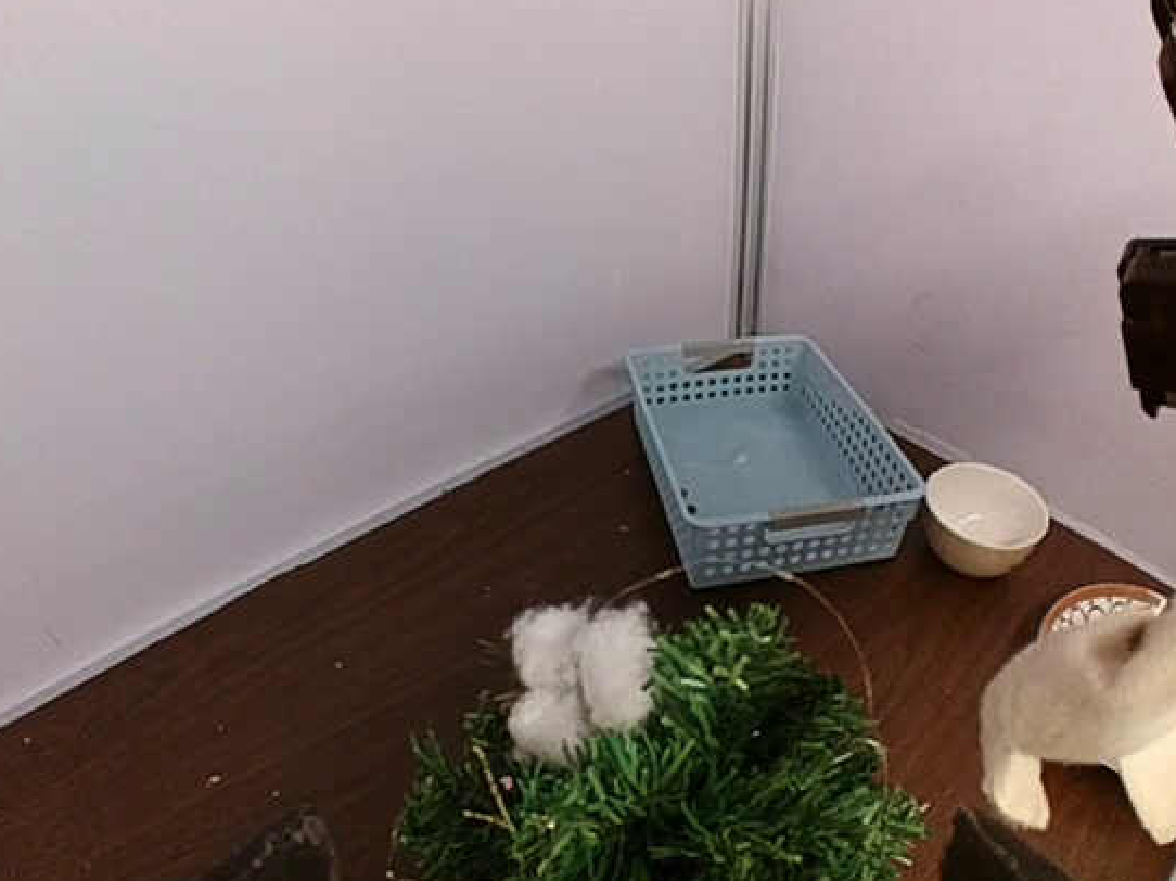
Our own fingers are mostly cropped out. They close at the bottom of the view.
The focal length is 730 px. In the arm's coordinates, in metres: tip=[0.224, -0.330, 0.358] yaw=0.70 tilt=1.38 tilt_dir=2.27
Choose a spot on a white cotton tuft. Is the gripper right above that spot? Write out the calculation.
White cotton tuft: pixel (619, 643)
Spot straight below the gripper: below the picture
Gap right in the picture ≈ -0.007 m
Gap up in the picture ≈ 0.117 m
Picture right, in the arm's axes = (cos(yaw), sin(yaw)) = (cos(0.70), sin(0.70)) = (0.765, 0.644)
Picture up, in the arm's axes = (-sin(yaw), cos(yaw)) = (-0.644, 0.765)
Move = gap right · picture right + gap up · picture up = -0.007 · (0.765, 0.644) + 0.117 · (-0.644, 0.765) = (-0.081, 0.085) m
Goal = tip + move = (0.224, -0.330) + (-0.081, 0.085) = (0.143, -0.245) m
Distance to move = √((-0.081)² + 0.085²) = 0.117 m
Lined up (within 0.02 m)? 0.117 ≥ 0.02, so no
